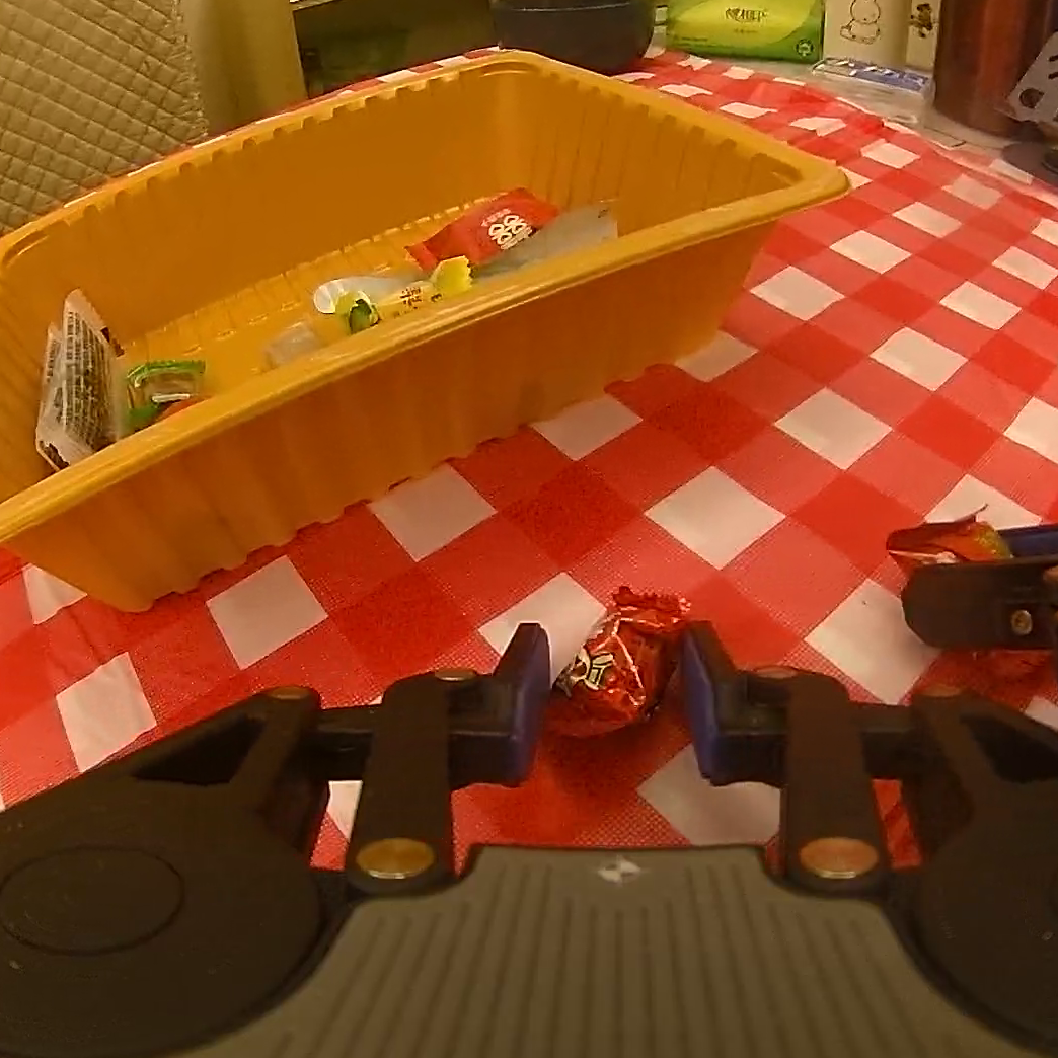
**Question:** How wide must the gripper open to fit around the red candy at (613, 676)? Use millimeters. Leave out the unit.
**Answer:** 19

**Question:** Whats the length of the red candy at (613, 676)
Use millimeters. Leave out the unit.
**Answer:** 33

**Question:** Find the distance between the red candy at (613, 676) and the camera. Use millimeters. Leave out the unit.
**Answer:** 140

